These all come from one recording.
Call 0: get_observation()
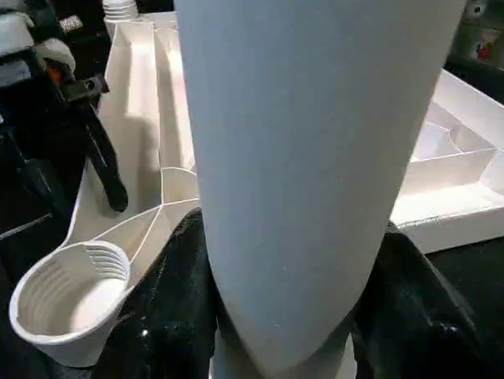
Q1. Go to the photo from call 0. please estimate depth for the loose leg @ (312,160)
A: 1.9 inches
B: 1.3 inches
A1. A

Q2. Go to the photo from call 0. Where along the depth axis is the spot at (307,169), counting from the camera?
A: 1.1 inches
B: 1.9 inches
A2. B

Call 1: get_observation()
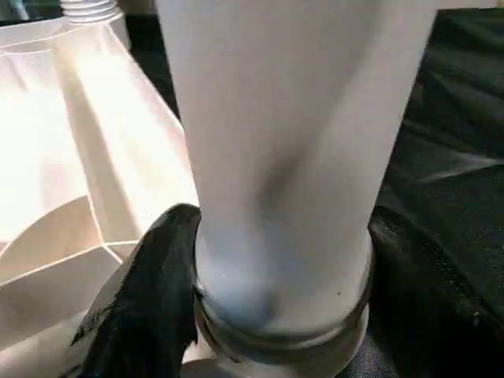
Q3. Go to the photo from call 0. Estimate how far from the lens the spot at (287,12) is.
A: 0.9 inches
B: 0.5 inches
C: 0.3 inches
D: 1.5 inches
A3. D

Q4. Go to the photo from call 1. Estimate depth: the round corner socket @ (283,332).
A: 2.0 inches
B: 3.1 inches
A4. B

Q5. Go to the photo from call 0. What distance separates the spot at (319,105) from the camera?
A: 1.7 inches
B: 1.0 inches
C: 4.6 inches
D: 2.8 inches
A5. A

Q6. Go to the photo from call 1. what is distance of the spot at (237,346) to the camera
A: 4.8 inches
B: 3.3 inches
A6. B

